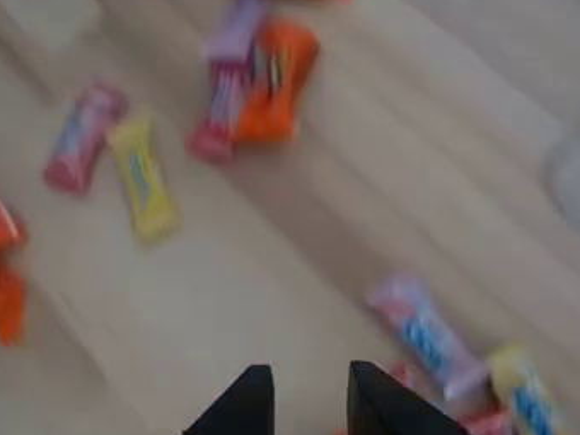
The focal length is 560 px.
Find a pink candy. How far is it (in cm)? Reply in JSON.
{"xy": [99, 104], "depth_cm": 29.5}
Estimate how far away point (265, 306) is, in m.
0.271
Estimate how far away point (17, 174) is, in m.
0.299
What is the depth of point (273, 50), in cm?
27.8
